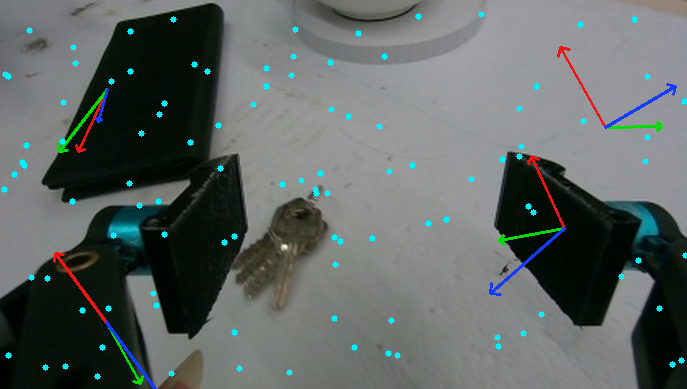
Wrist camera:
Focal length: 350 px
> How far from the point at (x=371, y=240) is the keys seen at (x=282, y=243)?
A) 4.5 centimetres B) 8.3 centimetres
A
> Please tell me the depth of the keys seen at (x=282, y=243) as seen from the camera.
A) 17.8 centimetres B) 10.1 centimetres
A
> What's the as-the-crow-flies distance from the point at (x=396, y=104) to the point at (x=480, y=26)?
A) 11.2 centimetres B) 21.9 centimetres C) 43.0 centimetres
A
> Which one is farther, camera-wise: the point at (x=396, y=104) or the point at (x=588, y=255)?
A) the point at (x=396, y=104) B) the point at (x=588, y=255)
A
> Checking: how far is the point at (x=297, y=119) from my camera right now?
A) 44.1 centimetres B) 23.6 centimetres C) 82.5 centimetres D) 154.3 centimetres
B
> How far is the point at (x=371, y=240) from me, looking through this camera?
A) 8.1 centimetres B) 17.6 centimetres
B
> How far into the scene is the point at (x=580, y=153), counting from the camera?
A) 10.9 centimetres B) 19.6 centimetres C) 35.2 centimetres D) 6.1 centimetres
B
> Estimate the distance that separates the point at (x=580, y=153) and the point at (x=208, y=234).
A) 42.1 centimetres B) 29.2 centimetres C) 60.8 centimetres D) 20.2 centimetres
D
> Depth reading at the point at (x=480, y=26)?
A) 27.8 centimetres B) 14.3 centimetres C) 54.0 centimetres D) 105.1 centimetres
A
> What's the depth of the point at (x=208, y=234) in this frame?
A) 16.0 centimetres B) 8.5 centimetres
B
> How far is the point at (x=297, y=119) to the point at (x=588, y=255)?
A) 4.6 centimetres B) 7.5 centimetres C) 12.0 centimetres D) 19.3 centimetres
D
